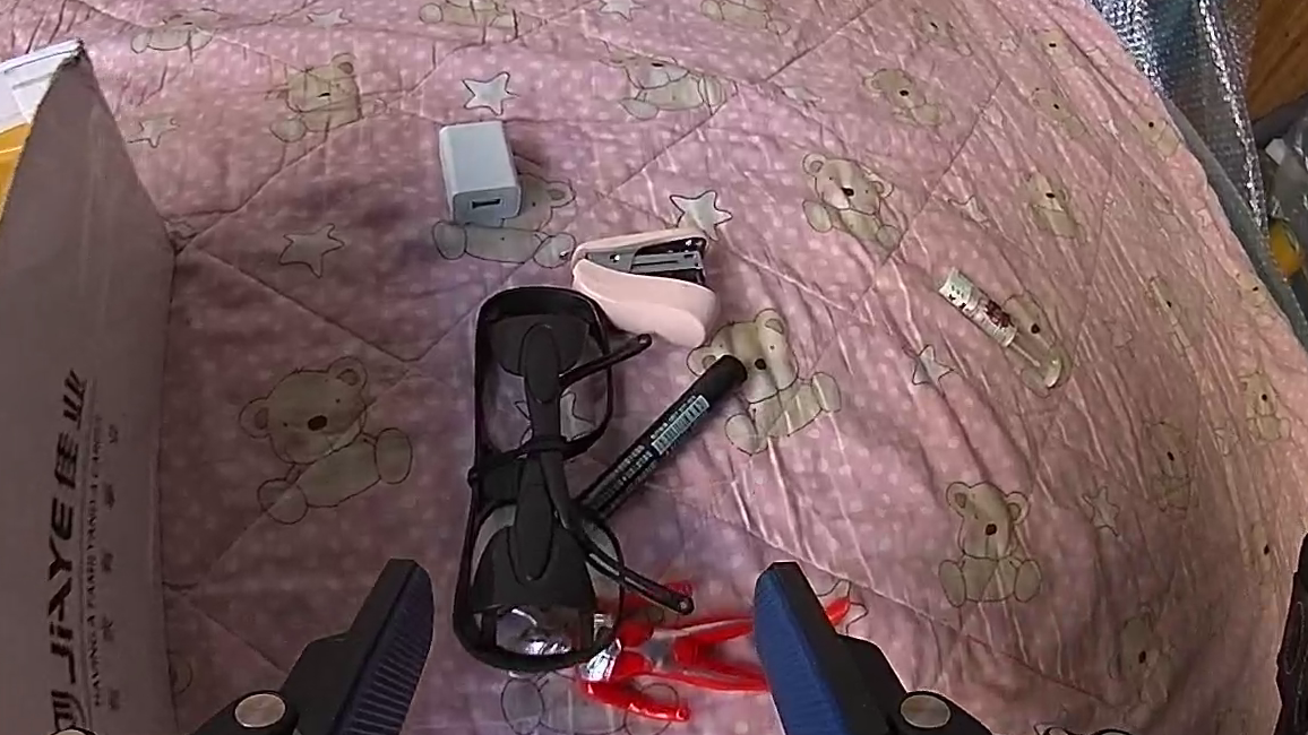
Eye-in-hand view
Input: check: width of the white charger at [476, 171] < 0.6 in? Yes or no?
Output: No.
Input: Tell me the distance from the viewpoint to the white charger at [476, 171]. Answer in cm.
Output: Estimated at 29 cm.
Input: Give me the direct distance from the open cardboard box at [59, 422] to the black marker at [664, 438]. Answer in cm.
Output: Around 20 cm, point to point.
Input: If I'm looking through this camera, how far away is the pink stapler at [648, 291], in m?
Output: Somewhere near 0.27 m.
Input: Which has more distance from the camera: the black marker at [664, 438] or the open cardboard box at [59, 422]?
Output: The black marker, it's more distant.
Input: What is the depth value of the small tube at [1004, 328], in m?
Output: It's about 0.31 m away.
